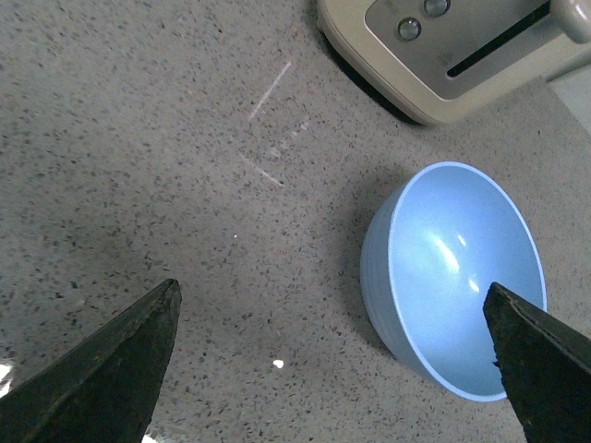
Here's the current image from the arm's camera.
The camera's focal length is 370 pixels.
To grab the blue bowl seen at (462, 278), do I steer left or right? I'm going with right.
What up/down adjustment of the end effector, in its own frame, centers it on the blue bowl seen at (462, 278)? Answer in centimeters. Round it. It's 10 cm down in the gripper's frame.
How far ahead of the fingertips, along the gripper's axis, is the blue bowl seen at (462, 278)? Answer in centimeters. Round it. 14 cm forward.
